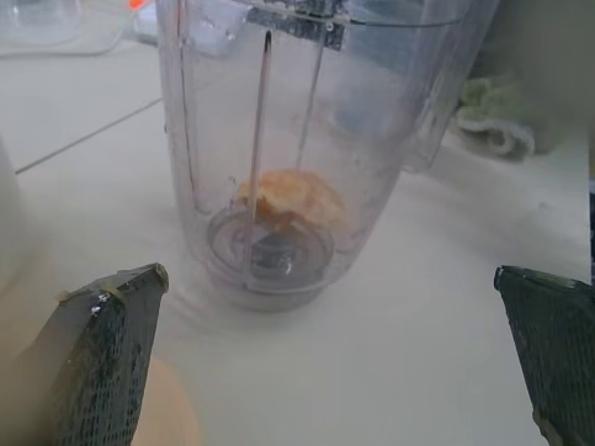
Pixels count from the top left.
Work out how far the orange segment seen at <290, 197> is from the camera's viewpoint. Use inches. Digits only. 8.2
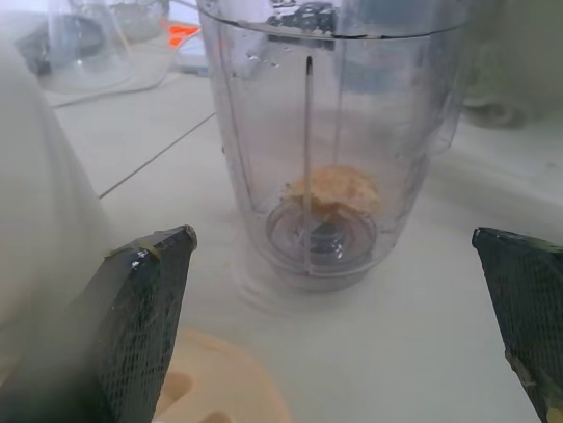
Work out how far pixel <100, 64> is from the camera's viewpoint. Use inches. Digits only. 21.1
